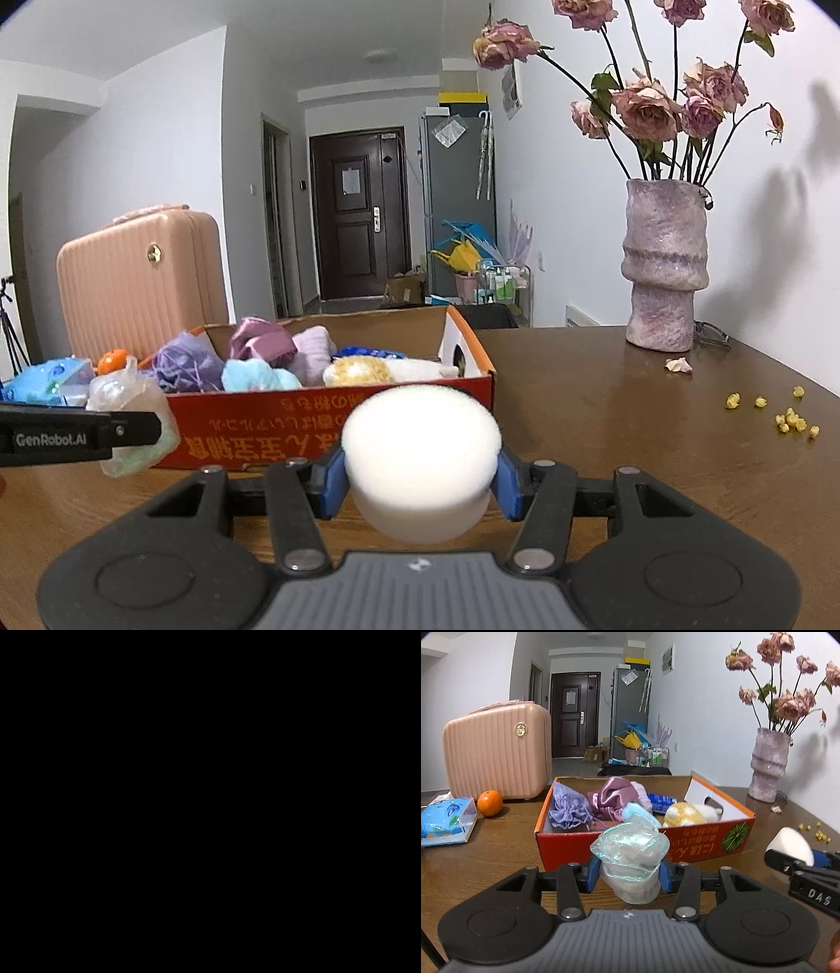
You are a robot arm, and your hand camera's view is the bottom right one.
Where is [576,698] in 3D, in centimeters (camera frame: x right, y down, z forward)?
(-122.8, -253.6, 393.1)

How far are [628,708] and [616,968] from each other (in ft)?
10.023

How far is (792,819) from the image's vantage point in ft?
1.421

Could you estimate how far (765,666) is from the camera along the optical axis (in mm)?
583

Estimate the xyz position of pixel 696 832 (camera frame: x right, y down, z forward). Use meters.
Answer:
(0.088, 0.032, 0.248)

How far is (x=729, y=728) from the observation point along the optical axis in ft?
3.304

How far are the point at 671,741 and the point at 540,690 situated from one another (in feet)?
9.837

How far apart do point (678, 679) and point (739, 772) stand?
1.258 m

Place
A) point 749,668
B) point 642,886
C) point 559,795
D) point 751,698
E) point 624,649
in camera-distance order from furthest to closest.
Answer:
point 624,649 → point 751,698 → point 749,668 → point 559,795 → point 642,886

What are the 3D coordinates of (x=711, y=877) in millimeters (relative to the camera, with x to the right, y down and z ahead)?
(44, 37, 94)

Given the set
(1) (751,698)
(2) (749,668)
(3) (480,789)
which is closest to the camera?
(2) (749,668)

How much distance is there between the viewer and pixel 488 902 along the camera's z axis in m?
0.054

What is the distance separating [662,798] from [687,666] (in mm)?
1663

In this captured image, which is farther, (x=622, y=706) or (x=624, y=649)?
(x=624, y=649)

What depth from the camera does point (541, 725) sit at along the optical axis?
1.266 ft

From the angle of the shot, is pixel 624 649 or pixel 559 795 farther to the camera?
pixel 624 649

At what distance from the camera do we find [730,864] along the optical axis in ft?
0.898

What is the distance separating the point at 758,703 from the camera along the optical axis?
28.56 inches

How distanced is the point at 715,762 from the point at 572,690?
4.039m

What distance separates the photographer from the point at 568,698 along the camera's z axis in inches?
152.99

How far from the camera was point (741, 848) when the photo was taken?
29.8 centimetres

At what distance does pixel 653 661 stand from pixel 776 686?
2.425m

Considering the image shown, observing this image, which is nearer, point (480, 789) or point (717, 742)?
point (480, 789)
